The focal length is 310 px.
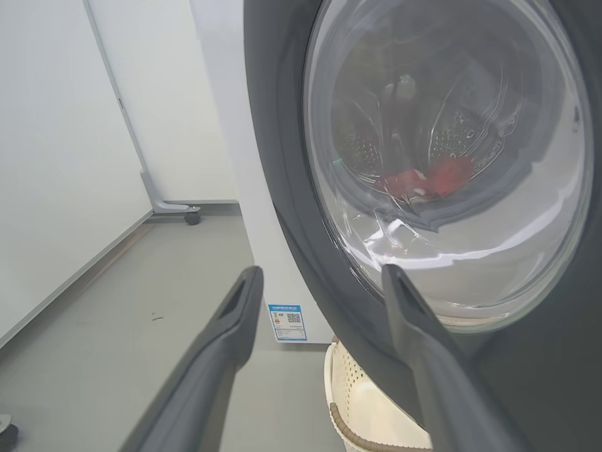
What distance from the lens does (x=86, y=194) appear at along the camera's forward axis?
909 millimetres

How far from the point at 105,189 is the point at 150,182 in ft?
0.56

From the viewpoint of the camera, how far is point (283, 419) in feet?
1.67

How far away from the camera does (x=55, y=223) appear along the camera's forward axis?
83.4 centimetres

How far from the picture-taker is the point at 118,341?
71.3 centimetres

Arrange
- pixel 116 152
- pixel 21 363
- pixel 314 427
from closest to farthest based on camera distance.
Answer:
pixel 314 427 < pixel 21 363 < pixel 116 152

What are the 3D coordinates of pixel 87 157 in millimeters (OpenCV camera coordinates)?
(-623, -199, 900)

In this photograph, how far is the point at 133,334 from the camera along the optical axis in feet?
2.38

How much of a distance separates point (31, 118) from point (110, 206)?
31.8cm

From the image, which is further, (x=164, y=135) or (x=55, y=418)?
(x=164, y=135)

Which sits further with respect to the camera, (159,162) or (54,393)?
(159,162)

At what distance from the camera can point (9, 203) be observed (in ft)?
2.36

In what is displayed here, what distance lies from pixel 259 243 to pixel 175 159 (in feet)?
2.34

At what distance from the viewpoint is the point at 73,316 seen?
0.81m

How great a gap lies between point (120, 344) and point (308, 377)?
0.44 metres

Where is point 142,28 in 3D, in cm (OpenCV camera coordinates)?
(-44.3, -55.0, 84.3)

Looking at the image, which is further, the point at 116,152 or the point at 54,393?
the point at 116,152

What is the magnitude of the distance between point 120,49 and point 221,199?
536mm

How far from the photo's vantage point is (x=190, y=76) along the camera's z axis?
2.919 ft

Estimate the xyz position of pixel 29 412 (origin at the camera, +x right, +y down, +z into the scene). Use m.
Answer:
(-0.521, 0.357, 0.585)

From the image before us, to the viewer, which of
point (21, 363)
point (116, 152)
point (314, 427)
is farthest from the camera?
point (116, 152)

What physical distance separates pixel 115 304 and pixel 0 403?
0.28 meters

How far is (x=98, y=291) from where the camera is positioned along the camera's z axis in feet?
2.90
